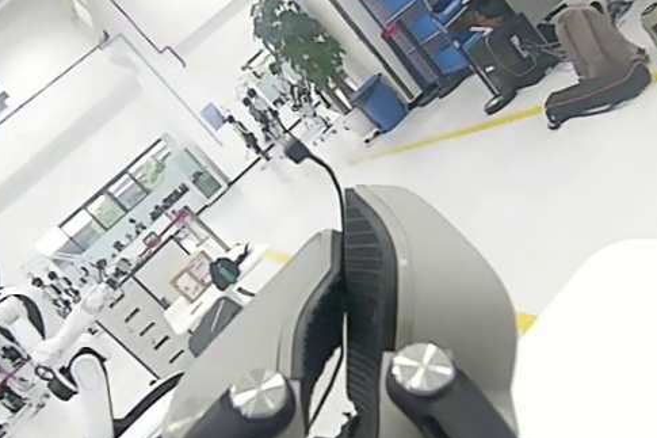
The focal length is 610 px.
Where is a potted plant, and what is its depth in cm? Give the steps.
Location: (283, 25)
Opposite edges: (255, 2), (348, 85)
Size in the image = √((348 − 255)² + (85 − 2)²) = 125 px
Physical size ≈ 121.7 cm
Distance = focal length × physical size ÷ size in the image = 610 × 121.7 ÷ 125 = 593.9 cm
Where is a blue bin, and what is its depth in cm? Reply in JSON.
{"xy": [374, 94], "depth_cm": 560.9}
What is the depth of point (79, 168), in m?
7.15
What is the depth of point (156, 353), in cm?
361.6
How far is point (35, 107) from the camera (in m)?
7.04
